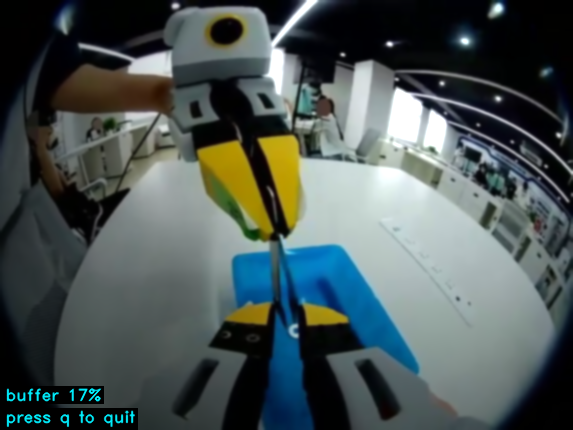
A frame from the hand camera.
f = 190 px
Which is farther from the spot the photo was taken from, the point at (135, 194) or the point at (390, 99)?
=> point at (390, 99)
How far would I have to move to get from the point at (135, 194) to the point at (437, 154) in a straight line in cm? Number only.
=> 599.0
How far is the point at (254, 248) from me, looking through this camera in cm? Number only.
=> 26.4
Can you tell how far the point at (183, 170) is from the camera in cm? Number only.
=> 49.2
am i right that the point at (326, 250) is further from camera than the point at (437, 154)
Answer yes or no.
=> no
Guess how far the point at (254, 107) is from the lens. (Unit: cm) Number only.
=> 10.2
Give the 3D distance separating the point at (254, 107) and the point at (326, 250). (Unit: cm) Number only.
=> 16.0
